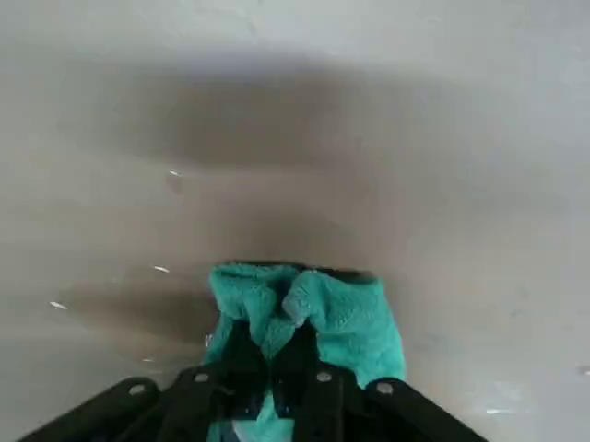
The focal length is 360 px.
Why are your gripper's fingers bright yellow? They aren't yellow; they're black.
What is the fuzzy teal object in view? A cloth
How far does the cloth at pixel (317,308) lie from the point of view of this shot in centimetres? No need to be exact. 14 cm.
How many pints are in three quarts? Six pints
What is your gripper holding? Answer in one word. Cloth
